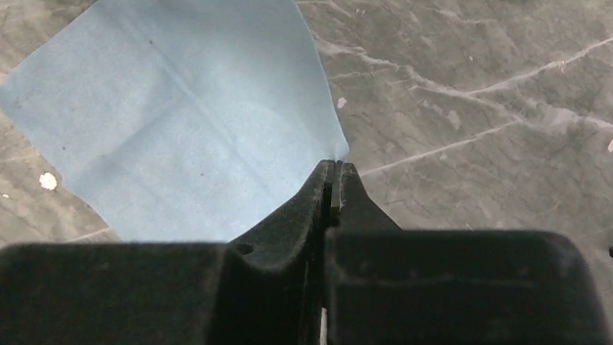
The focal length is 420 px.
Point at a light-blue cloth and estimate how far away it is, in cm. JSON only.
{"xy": [169, 102], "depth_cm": 18.6}
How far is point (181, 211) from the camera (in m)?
0.188
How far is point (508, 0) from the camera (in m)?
0.205
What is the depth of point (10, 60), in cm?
17.8
